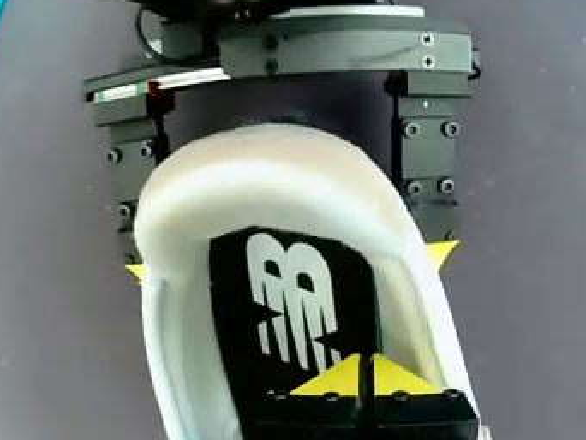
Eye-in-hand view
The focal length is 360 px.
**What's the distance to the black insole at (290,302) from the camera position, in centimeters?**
Roughly 12.8 centimeters.

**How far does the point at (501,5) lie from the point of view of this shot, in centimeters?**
It's 17.1 centimeters away.

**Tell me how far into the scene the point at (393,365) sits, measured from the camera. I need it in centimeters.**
It's roughly 9.7 centimeters from the lens.

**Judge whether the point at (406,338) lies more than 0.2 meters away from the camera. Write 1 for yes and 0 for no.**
0

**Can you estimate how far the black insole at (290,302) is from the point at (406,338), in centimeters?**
Straight line: 4.8 centimeters.

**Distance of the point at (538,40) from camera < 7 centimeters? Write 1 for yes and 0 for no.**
0

